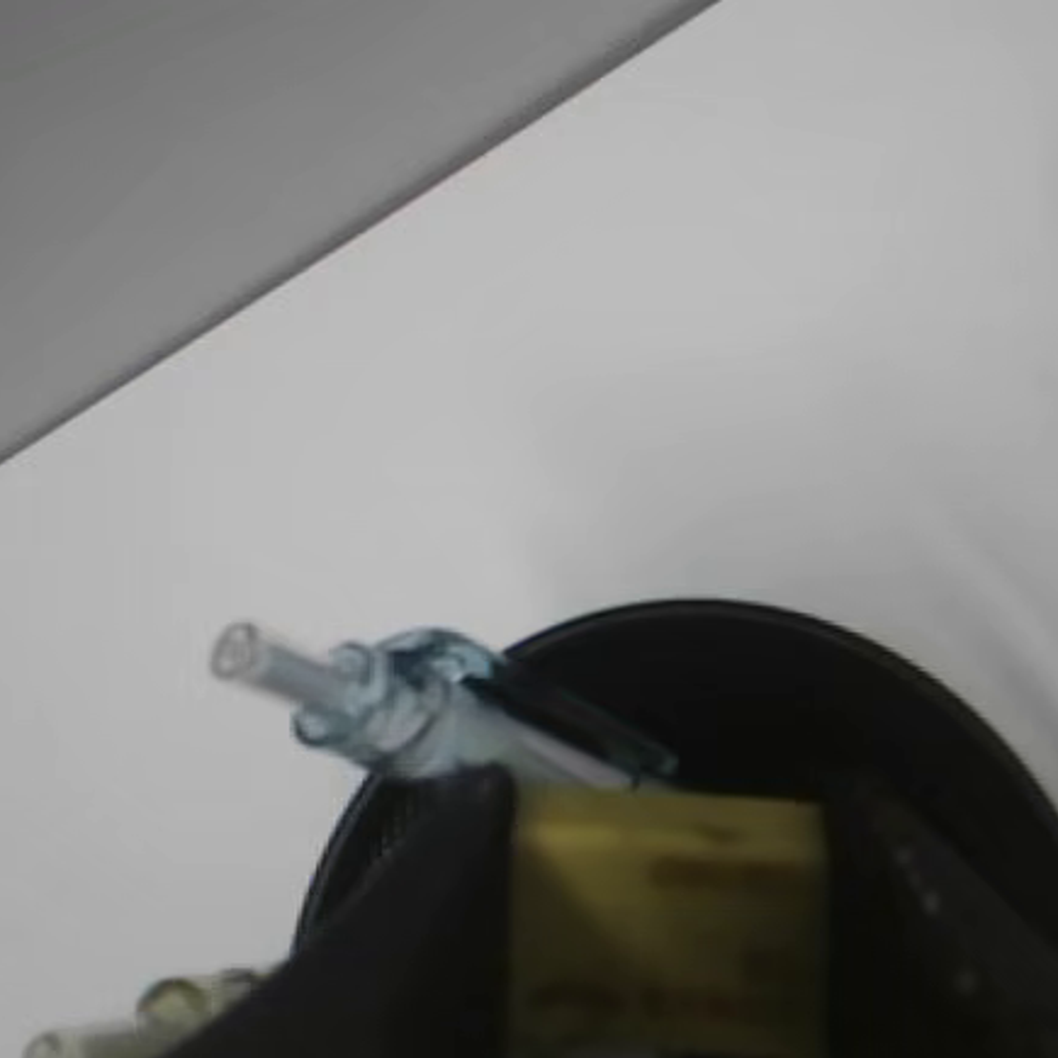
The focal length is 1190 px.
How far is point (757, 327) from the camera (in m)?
0.260
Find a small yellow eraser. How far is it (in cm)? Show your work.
Position in the image: (665, 910)
Edges: (511, 920), (822, 936)
Span in the image = √((822 − 511)² + (936 − 920)²) = 311 px
Physical span ≈ 2.8 cm
Distance from the camera = focal length × physical span / span in the image = 1190 × 2.8 / 311 = 10.7 cm
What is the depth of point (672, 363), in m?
0.260
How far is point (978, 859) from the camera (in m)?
0.133
